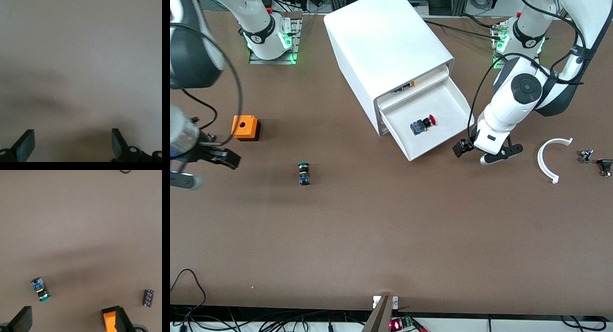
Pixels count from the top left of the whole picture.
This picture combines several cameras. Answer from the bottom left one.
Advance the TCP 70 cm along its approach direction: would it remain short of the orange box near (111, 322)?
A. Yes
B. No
B.
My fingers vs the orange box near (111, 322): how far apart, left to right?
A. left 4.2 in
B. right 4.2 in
B.
